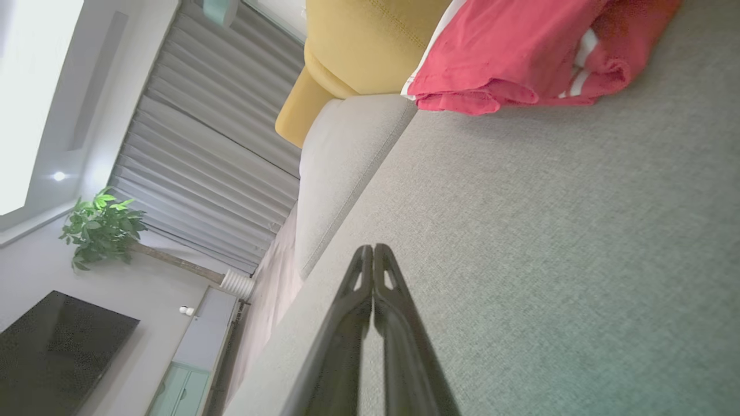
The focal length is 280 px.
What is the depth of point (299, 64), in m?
3.419
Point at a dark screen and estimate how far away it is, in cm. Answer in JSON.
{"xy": [52, 346], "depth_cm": 205.4}
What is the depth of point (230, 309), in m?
3.042
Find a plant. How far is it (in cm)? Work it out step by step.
Location: (104, 231)
Opposite edges: (82, 269), (119, 201)
Apparent size = √((119 - 82)² + (269 - 201)²) = 77 px
True size ≈ 84.7 cm
Depth = focal length · true size / apparent size = 280 · 84.7 / 77 = 308.0 cm
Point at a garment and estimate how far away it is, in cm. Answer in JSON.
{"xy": [520, 52], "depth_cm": 15.4}
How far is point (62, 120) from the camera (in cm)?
268.8
